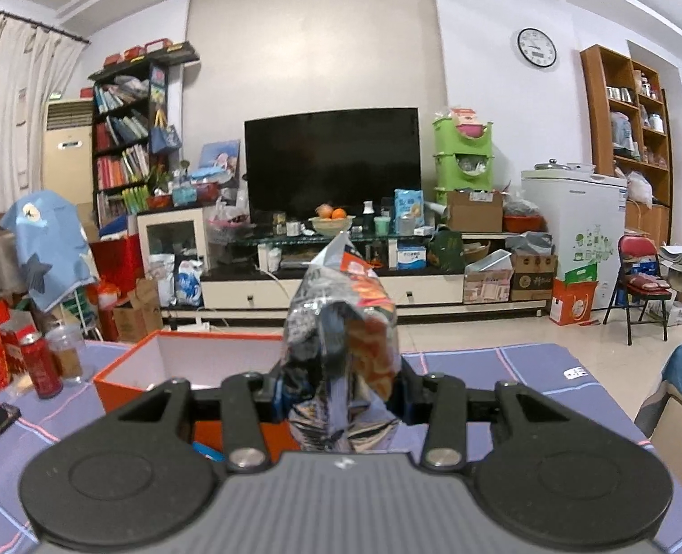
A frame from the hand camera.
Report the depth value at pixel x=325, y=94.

Around 2.05 m

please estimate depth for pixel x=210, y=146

Around 2.18 m

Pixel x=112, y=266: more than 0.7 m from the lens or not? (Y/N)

Y

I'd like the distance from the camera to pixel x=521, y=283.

Around 1.60 m

